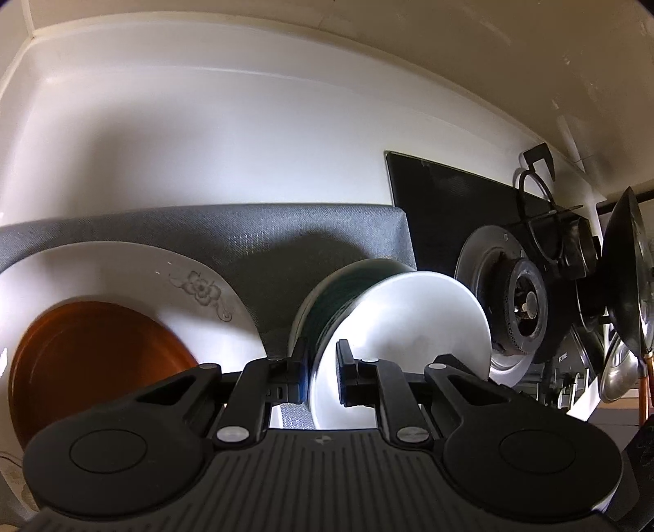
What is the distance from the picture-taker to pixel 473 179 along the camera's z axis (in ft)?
1.145

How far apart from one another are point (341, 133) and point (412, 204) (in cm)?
9.7

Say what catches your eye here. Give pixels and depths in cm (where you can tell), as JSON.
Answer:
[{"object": "white floral plate", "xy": [192, 282], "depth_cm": 16.6}, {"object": "white worktop", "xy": [204, 156], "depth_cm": 21.2}, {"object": "amber plate", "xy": [94, 360], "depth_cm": 14.8}, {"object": "grey mat", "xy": [286, 233], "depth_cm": 22.5}, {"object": "green bowl", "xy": [348, 295]}]

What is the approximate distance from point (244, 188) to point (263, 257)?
5.7cm

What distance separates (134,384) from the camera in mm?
158

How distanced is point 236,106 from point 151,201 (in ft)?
0.365

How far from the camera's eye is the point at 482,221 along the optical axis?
34.0 centimetres

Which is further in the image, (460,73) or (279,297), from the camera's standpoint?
(460,73)

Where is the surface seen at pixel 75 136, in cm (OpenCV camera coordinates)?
(-19.8, -11.1, 16.6)

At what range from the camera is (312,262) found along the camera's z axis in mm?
231

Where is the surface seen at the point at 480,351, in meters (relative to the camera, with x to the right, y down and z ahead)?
(0.102, 0.049, 0.178)

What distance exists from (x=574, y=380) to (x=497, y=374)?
0.294 meters

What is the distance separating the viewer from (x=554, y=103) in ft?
0.962

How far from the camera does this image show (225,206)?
0.685ft

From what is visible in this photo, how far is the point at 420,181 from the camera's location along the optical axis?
302 millimetres

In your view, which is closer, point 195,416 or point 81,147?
point 195,416

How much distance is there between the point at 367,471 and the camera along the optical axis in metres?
0.050

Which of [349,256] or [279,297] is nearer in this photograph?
[279,297]
